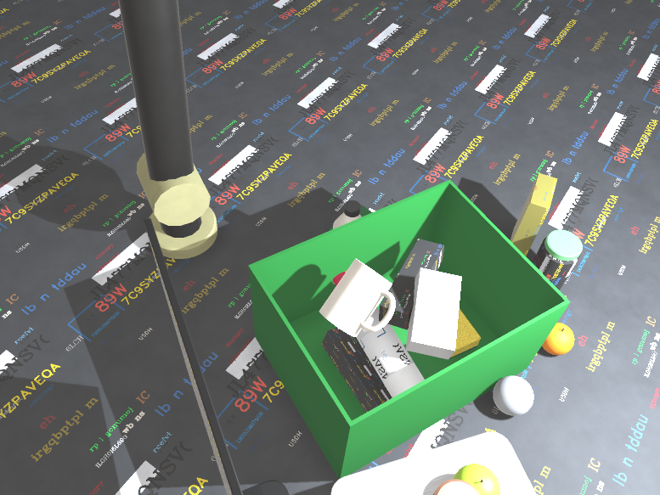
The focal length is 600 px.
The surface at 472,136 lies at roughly 1.490 m from the camera.
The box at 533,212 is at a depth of 1.136 m.
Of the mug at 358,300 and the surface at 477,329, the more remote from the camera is the surface at 477,329.
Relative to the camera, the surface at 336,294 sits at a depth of 0.938 m.
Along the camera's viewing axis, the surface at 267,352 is 1.056 m out.
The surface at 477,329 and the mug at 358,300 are 0.327 m apart.
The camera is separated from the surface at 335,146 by 1.441 m.
